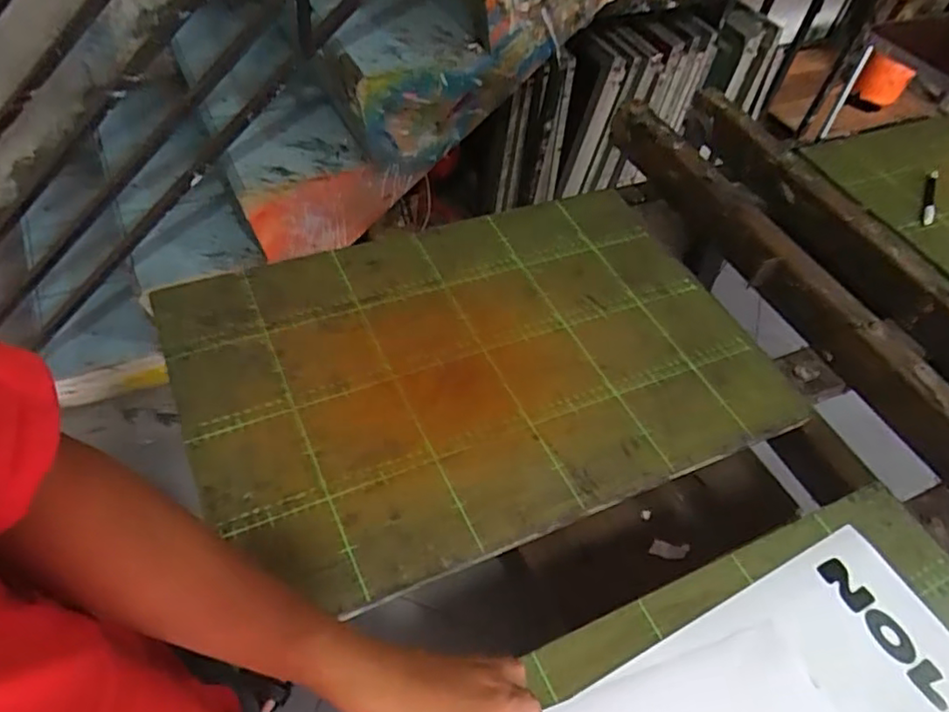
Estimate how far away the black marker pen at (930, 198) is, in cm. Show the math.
Opposite edges: (934, 170), (926, 227)
True span parallel to the image plane ≈ 8.4 cm
Span in the image = √((934 − 926)² + (227 − 170)²) = 58 px
Focal length ≈ 630 px
Depth = focal length × true span ÷ span in the image = 630 × 8.4 ÷ 58 = 91.2 cm
